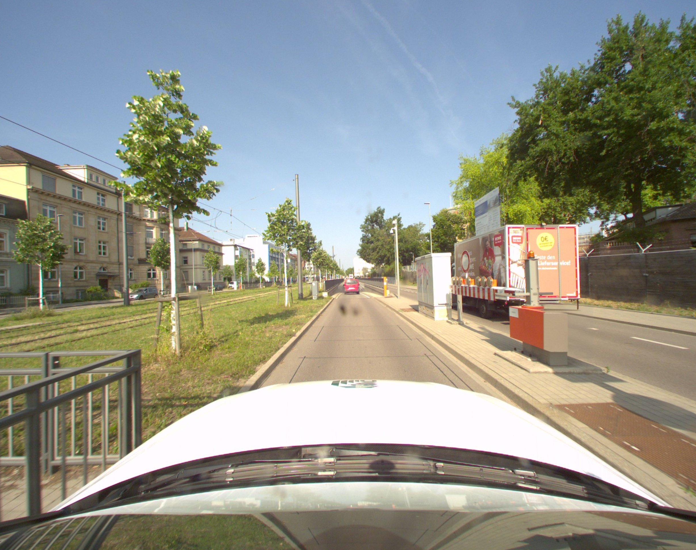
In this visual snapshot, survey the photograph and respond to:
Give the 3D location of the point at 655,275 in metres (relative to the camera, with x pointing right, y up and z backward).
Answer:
(11.76, -0.01, -10.47)

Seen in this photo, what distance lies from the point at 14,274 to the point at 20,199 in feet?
28.9

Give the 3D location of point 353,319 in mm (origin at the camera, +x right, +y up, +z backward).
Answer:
(225, -1671, -10628)

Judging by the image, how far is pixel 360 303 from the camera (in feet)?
60.6

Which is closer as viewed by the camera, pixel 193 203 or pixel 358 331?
pixel 193 203

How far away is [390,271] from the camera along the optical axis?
6176cm

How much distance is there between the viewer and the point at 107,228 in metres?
43.1

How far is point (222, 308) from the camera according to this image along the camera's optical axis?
17.2 metres

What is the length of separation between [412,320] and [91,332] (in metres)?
11.6

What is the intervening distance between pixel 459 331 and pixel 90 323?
15.7 metres

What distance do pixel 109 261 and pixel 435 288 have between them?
52.7 meters

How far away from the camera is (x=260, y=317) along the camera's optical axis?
444 inches

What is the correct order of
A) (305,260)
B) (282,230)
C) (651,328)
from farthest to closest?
(305,260) > (282,230) > (651,328)

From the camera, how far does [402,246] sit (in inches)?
3050

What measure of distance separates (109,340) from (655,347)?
1373 cm

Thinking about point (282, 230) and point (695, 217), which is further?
point (695, 217)

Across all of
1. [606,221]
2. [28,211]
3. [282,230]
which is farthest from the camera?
[606,221]

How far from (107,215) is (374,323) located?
5200 cm

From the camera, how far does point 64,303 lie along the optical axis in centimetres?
3243

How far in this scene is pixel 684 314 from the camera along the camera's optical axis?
8758 millimetres

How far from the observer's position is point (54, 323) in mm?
12840

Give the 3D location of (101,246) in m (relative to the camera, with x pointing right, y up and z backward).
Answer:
(-37.21, 4.27, -42.10)

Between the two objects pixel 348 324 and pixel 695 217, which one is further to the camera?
pixel 695 217
